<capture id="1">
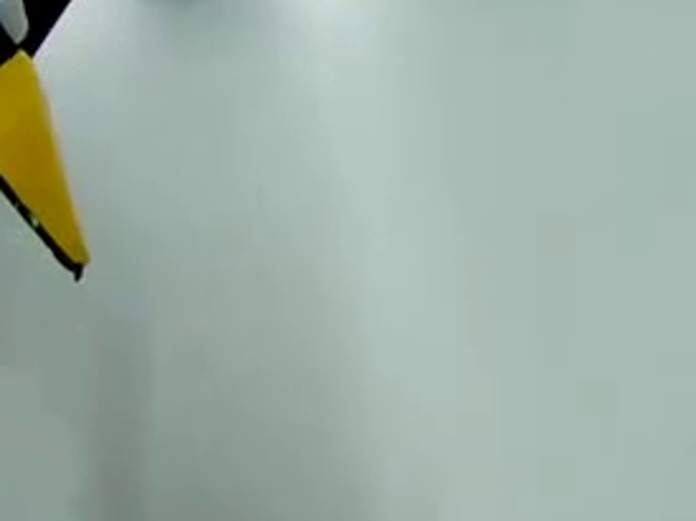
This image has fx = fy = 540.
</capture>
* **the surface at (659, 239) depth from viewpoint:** 223 mm
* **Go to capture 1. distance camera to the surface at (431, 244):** 213 mm
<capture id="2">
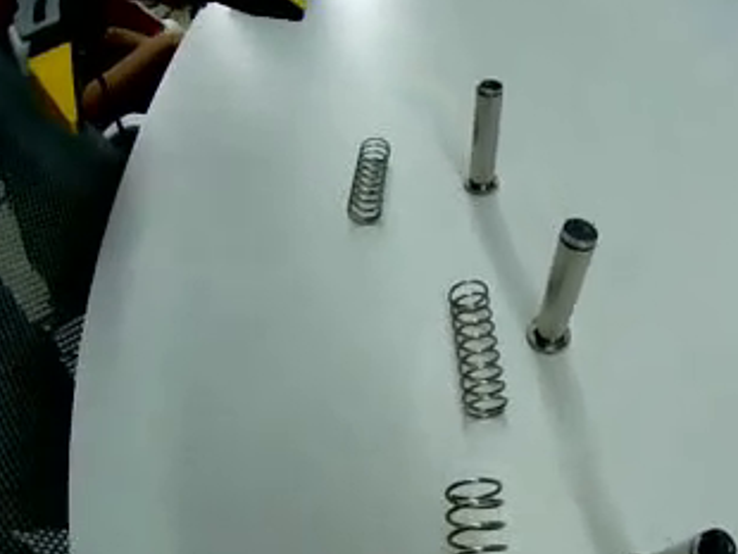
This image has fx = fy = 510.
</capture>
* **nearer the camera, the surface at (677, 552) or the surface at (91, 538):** the surface at (677, 552)
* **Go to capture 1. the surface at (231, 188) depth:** 228 mm
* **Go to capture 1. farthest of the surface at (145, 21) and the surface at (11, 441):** the surface at (145, 21)
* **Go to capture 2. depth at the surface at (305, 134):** 293 mm
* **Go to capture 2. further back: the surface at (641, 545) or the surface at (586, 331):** the surface at (586, 331)
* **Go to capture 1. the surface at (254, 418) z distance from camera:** 169 mm
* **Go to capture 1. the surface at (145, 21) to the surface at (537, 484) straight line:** 349 mm
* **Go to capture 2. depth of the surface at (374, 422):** 171 mm
